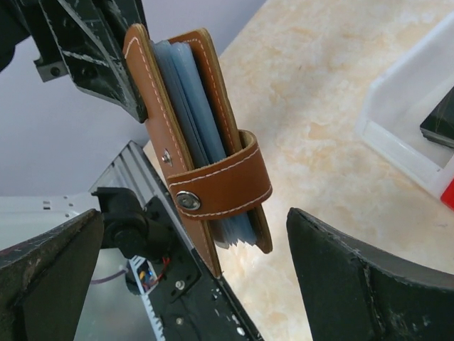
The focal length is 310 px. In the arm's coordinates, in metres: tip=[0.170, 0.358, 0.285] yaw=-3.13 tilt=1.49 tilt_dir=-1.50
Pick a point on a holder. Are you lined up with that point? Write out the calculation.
Holder: at (200, 135)
Going straight down, the gripper lands at: (347, 304)
Error right in the image ≈ 0.029 m (measured in the arm's xy plane; from this camera angle, the point appears left of the landing spot)
Error up in the image ≈ 0.011 m
Image right, in the arm's axes = (cos(yaw), sin(yaw)) = (cos(-3.13), sin(-3.13)) = (-1.000, -0.012)
Image up, in the arm's axes = (-sin(yaw), cos(yaw)) = (0.012, -1.000)
Move = error right × image right + error up × image up = 0.029 × (-1.000, -0.012) + 0.011 × (0.012, -1.000) = (-0.029, -0.011) m
New position = tip + move = (0.170, 0.358) + (-0.029, -0.011) = (0.141, 0.347) m
Distance to move = √((-0.029)² + (-0.011)²) = 0.031 m
Lined up (within 0.02 m)? 0.031 ≥ 0.02, so no
